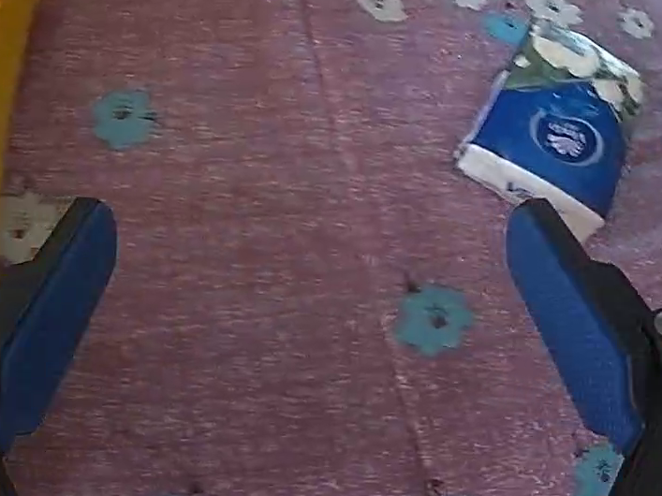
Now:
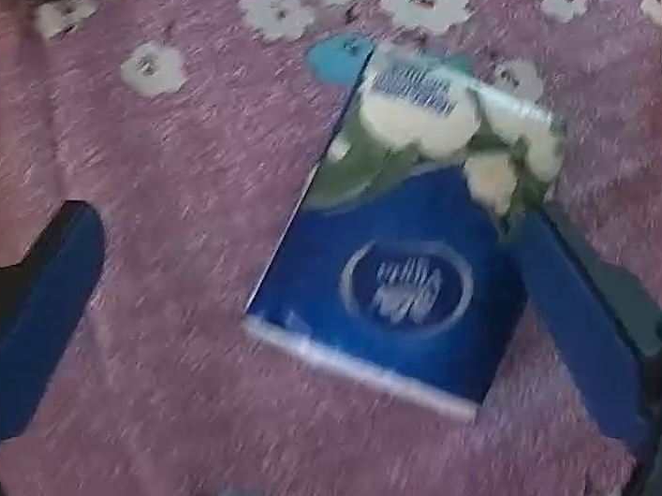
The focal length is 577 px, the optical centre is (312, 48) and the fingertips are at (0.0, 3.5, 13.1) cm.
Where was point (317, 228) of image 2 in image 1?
[515, 98]
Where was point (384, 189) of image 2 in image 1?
[552, 85]
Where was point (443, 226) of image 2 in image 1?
[585, 110]
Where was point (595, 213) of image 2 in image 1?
[653, 150]
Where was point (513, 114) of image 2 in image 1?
[617, 65]
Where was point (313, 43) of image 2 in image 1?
[486, 15]
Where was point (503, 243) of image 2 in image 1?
[619, 124]
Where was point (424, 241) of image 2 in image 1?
[575, 116]
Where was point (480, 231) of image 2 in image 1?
[606, 116]
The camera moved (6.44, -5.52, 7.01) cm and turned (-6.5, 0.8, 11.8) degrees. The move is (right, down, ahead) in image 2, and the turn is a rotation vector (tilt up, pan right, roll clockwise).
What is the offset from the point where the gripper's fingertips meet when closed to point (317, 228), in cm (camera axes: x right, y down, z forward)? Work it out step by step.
In image 1: (515, 98)
Lens distortion: small
With the camera's turn undone = (515, 98) rotated by (6.5, -0.8, -11.8) degrees = (505, -9)
Parallax in y = -9 − 228 = -237 px
Pixels from centre = -9 − 48 = -57 px
Depth = (focal length × move down − pixels from centre × move ahead) ÷ parallax = (577 × (-5.52) − (-57) × 7.01) ÷ (-237) = (-3185.04 − (-399.57)) ÷ (-237) = -2785.47 ÷ (-237) = 11.8 cm
Right of the camera = (x − centre x) × depth ÷ focal length = (317 − 312) × 11.8 ÷ 577 = 0.1 cm
Down from the camera = (y − centre y) × depth ÷ focal length = (228 − 48) × 11.8 ÷ 577 = 3.7 cm
From the fingertips = (right, down, depth) − fingertips = (0.1, 3.7, 11.8) − (0.0, 3.5, 13.1) = (0.1, 0.2, -1.3) cm
Would closing now pinch that exact spot? yes
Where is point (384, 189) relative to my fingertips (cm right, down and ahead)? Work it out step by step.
In image 1: (552, 85)
Lens distortion: large, but it mostly cancels out here
With the camera's turn undone = (552, 85) rotated by (6.5, -0.8, -11.8) degrees = (539, -29)
Parallax in y = -29 − 189 = -218 px
Pixels from centre = -29 − 48 = -77 px
Depth = (focal length × move down − pixels from centre × move ahead) ÷ parallax = (577 × (-5.52) − (-77) × 7.01) ÷ (-218) = (-3185.04 − (-539.77)) ÷ (-218) = -2645.27 ÷ (-218) = 12.1 cm
Right of the camera = (x − centre x) × depth ÷ focal length = (384 − 312) × 12.1 ÷ 577 = 1.5 cm
Down from the camera = (y − centre y) × depth ÷ focal length = (189 − 48) × 12.1 ÷ 577 = 3.0 cm
From the fingertips = (right, down, depth) − fingertips = (1.5, 3.0, 12.1) − (0.0, 3.5, 13.1) = (1.5, -0.5, -1.0) cm
Would closing now pinch that exact spot? yes
